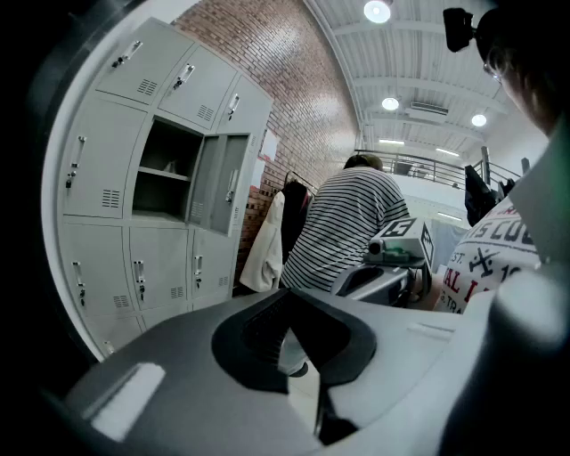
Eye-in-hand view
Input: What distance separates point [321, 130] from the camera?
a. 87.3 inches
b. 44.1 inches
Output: a
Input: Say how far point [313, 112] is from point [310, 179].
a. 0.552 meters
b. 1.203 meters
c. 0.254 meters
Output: b
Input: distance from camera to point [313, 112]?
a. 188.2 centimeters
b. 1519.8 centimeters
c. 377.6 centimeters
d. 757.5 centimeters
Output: a
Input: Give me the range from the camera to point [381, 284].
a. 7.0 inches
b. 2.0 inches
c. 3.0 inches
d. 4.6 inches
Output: d
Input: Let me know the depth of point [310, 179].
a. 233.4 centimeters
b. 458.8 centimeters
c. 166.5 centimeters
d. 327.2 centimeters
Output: a
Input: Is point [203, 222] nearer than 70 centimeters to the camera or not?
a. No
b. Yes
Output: b
